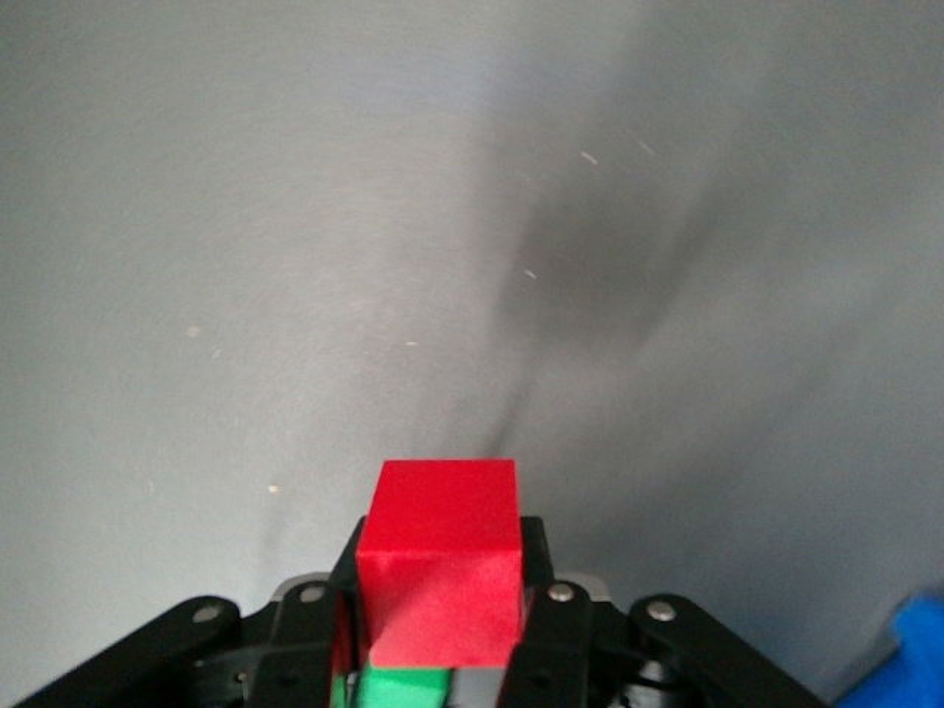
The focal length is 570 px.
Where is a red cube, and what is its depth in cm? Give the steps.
Location: (441, 553)
Endpoints: (439, 460), (439, 667)
Size in the image = 667 - 460 = 207 px
True size ≈ 4.7 cm
Distance from the camera = focal length · true size / size in the image = 570 · 4.7 / 207 = 12.9 cm
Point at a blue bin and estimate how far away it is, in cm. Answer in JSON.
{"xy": [919, 646], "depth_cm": 24.5}
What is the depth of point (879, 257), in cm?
18.4
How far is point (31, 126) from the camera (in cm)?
18.8
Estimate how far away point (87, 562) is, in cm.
29.7
